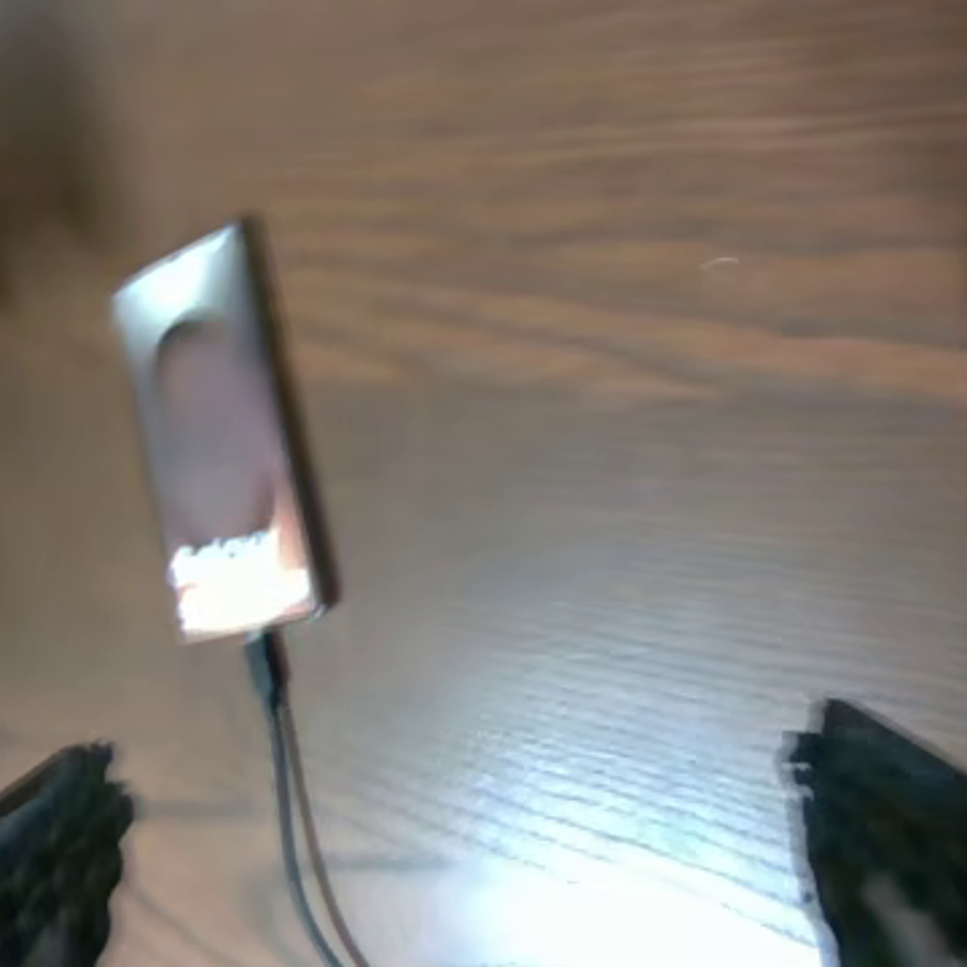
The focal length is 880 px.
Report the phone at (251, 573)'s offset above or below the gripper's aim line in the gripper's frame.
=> 0.113 m down
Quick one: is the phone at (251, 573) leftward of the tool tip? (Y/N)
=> Y
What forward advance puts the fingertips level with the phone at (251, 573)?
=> 0.238 m
